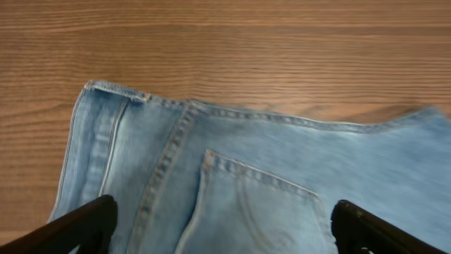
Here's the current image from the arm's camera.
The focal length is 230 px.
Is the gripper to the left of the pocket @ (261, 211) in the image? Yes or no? yes
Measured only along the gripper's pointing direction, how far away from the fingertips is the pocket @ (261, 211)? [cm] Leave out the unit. 9.4
